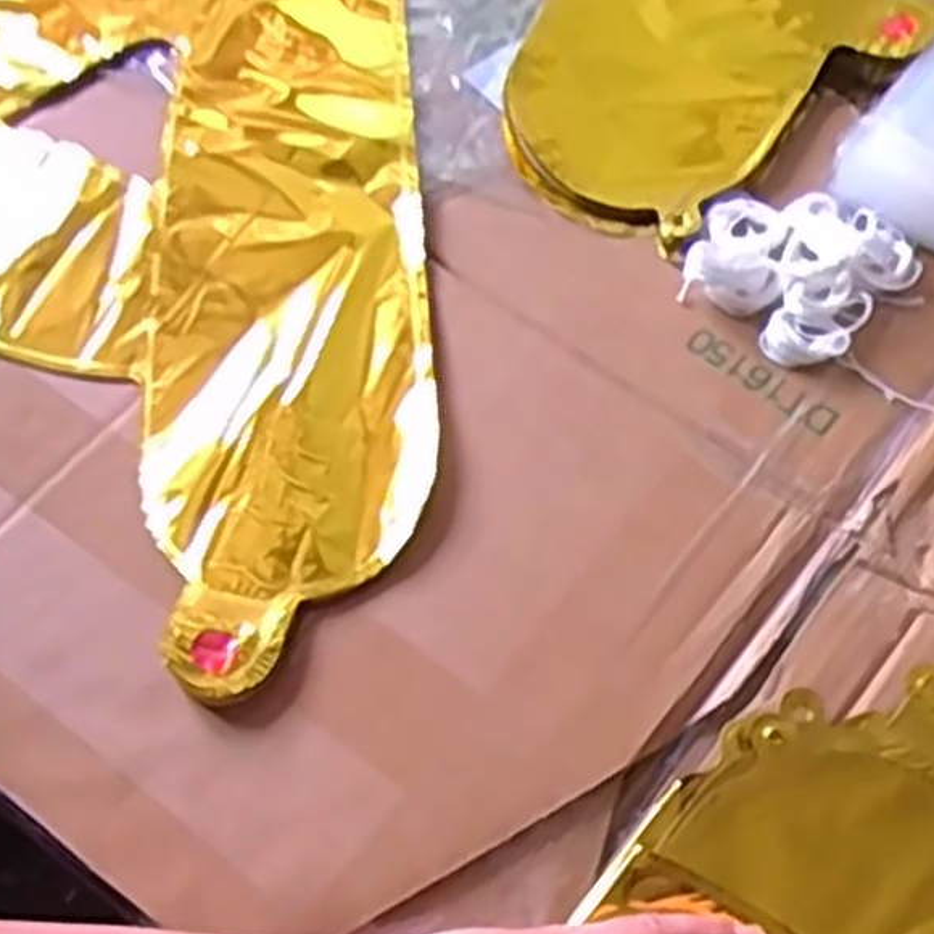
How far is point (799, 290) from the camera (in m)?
0.477
